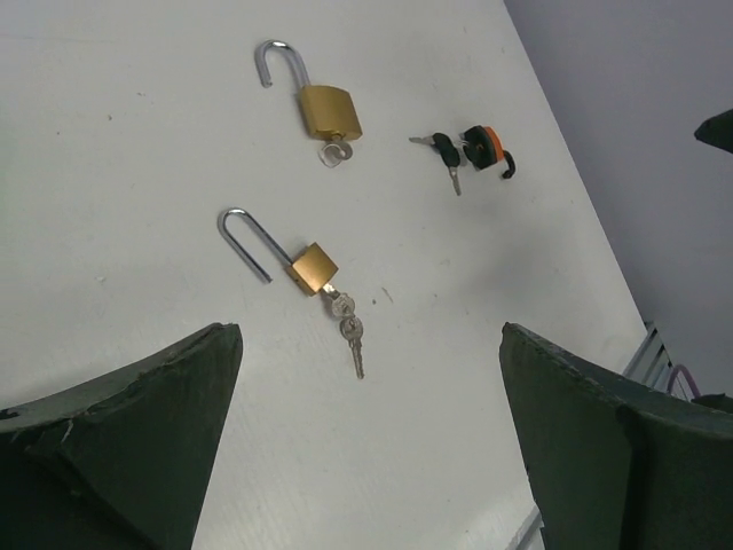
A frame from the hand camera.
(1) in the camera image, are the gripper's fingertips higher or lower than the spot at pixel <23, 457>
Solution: Higher.
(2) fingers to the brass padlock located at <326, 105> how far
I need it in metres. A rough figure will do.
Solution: Approx. 0.26 m.
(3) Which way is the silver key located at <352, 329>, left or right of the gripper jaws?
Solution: Left.
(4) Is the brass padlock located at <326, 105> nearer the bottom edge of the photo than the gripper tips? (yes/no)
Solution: No.
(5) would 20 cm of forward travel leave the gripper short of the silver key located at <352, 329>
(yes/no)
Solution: No.
